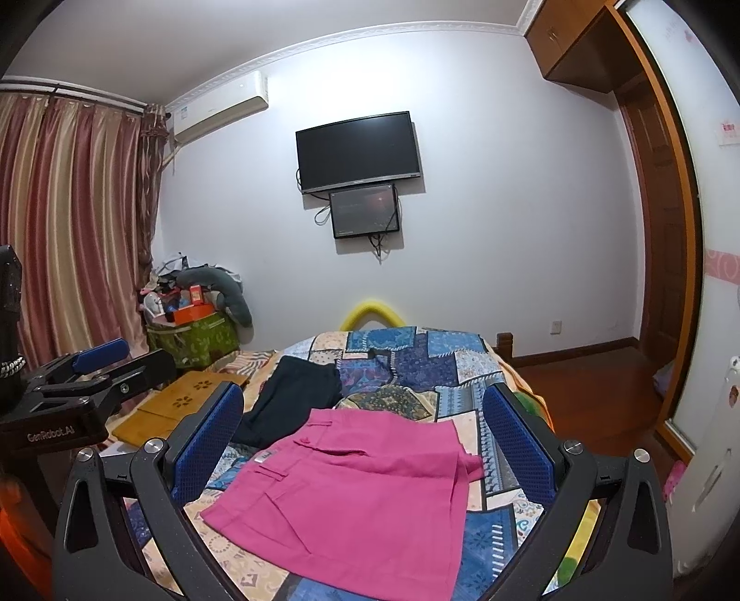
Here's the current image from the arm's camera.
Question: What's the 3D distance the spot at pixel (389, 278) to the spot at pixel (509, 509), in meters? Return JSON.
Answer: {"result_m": 1.548}

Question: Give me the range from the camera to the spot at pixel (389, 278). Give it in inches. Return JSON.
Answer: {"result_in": 69.1}

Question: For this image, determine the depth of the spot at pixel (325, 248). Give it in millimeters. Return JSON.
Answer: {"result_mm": 1778}

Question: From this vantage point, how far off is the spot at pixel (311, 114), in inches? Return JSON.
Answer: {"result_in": 62.0}

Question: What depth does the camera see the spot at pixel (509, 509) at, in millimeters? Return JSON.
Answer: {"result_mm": 273}

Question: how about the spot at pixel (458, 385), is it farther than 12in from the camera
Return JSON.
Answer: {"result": true}

